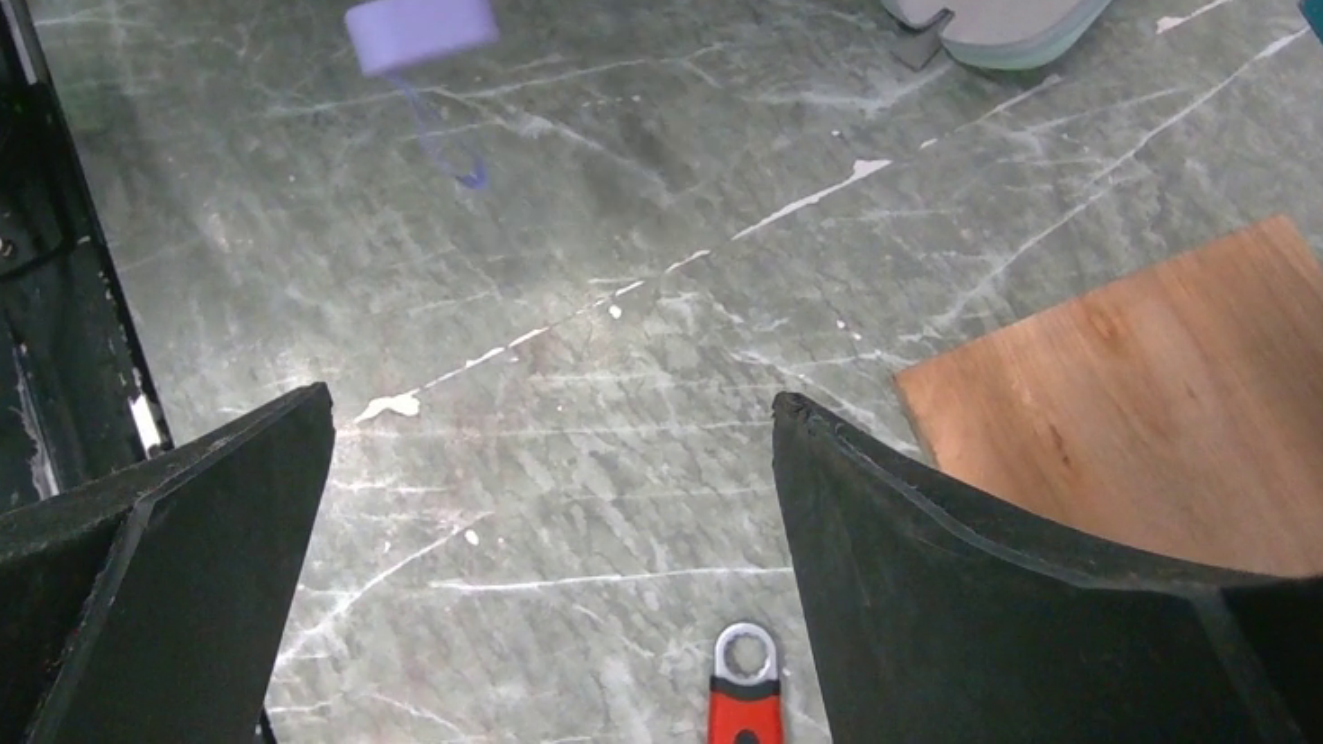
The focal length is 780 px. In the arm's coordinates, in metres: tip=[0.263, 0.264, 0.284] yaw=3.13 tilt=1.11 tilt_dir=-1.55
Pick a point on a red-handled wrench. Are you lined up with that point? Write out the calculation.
Red-handled wrench: pixel (746, 694)
Spot straight below the gripper: (613, 466)
Error right in the image ≈ 0.063 m
Error up in the image ≈ -0.109 m
Image right, in the arm's axes = (cos(yaw), sin(yaw)) = (cos(3.13), sin(3.13)) = (-1.000, 0.012)
Image up, in the arm's axes = (-sin(yaw), cos(yaw)) = (-0.012, -1.000)
Move = error right × image right + error up × image up = 0.063 × (-1.000, 0.012) + (-0.109) × (-0.012, -1.000) = (-0.062, 0.110) m
New position = tip + move = (0.263, 0.264) + (-0.062, 0.110) = (0.201, 0.374) m
Length of the move = √((-0.062)² + 0.110²) = 0.126 m
Lined up (within 0.02 m)? 0.126 ≥ 0.02, so no
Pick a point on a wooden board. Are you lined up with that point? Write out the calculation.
Wooden board: pixel (1127, 411)
Spot straight below the gripper: (613, 466)
Error right in the image ≈ 0.261 m
Error up in the image ≈ 0.024 m
Image right, in the arm's axes = (cos(yaw), sin(yaw)) = (cos(3.13), sin(3.13)) = (-1.000, 0.012)
Image up, in the arm's axes = (-sin(yaw), cos(yaw)) = (-0.012, -1.000)
Move = error right × image right + error up × image up = 0.261 × (-1.000, 0.012) + 0.024 × (-0.012, -1.000) = (-0.261, -0.021) m
New position = tip + move = (0.263, 0.264) + (-0.261, -0.021) = (0.002, 0.243) m
Length of the move = √((-0.261)² + (-0.021)²) = 0.262 m
Lined up (within 0.02 m)? 0.262 ≥ 0.02, so no
